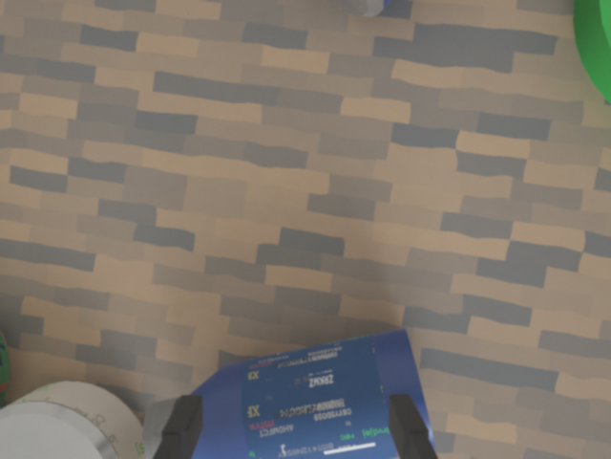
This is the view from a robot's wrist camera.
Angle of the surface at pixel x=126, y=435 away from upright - 0 deg
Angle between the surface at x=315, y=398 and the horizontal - 27 deg
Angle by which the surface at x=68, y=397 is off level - 90 deg
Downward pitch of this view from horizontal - 83 deg
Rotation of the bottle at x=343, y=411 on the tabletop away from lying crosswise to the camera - 13 deg
